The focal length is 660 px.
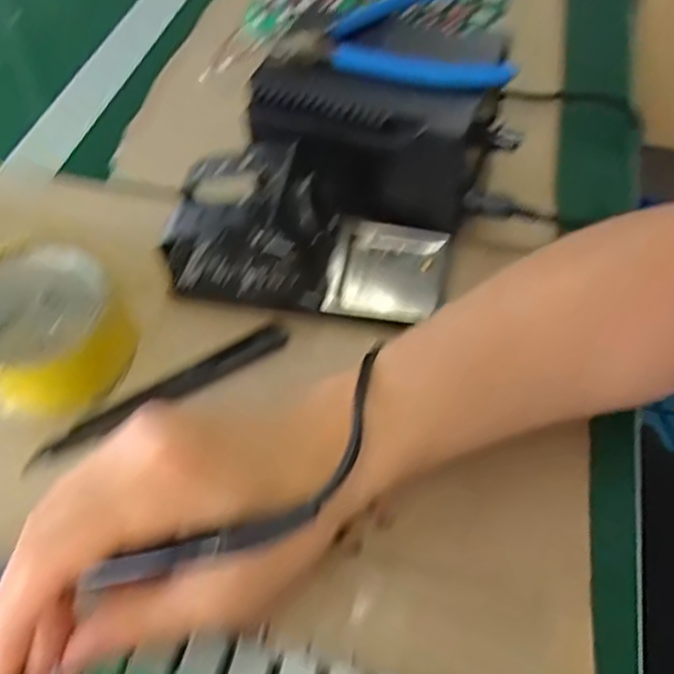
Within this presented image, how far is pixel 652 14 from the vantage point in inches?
30.21

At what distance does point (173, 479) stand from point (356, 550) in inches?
4.78

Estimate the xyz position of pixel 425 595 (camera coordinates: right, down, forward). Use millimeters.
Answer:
(40, 119, 304)

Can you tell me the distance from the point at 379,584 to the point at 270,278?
0.629 feet

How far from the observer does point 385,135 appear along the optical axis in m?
0.379

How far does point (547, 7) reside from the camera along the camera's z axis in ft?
2.271

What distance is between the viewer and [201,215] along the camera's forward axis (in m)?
0.356

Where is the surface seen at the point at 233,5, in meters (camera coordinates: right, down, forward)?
(-0.099, -0.316, 0.631)

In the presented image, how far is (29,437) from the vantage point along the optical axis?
1.111ft

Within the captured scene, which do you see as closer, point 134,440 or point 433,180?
point 134,440

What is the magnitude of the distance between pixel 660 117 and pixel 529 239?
2.140ft

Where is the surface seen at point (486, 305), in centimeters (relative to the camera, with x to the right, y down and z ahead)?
(6.8, -1.4, 30.0)

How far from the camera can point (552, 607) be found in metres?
0.305

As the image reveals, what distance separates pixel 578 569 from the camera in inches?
12.37

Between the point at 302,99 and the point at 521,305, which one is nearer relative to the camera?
the point at 521,305

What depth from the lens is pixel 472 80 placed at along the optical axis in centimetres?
38.0

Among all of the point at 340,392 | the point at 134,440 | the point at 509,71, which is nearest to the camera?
the point at 134,440

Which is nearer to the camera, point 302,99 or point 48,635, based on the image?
point 48,635

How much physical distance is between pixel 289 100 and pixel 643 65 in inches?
25.67

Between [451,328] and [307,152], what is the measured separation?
0.161 metres

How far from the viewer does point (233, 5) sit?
0.631 meters

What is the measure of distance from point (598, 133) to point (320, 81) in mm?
237

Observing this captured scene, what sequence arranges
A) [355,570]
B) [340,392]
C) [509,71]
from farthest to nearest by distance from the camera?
[509,71]
[355,570]
[340,392]
